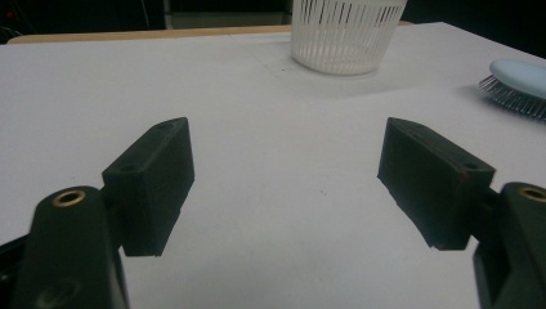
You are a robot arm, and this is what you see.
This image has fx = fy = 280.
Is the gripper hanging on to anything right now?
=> No, it's empty.
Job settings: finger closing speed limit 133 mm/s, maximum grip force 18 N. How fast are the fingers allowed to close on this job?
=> 133 mm/s
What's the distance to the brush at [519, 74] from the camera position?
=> 0.326 meters.
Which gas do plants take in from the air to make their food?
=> Carbon dioxide
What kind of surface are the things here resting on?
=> They are on a flat white tabletop.
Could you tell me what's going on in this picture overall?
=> Two dark gripper fingers reach in from the left and right over a mostly bare white surface. Toward the back there is a white slotted plastic basket, and at the right edge a pale blue brush with bristles facing down. The background beyond the surface is dark.
